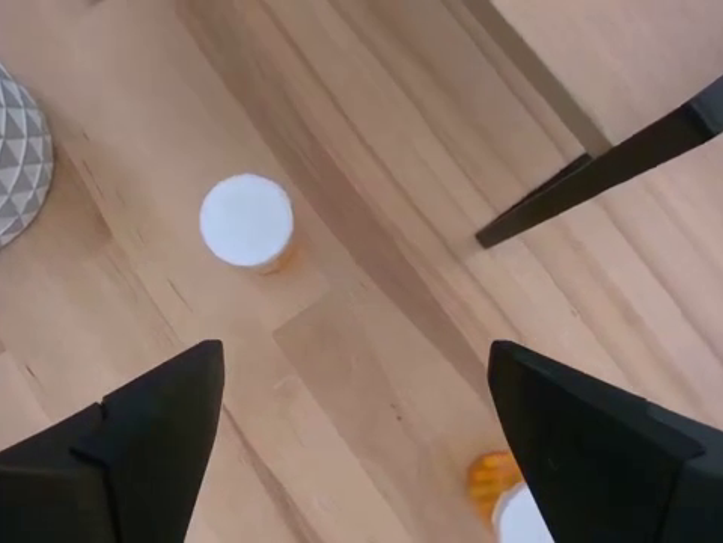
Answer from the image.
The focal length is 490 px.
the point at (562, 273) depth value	0.31m
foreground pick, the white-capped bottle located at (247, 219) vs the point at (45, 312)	the white-capped bottle located at (247, 219)
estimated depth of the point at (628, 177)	0.16m
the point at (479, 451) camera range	0.29m
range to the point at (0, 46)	0.30m
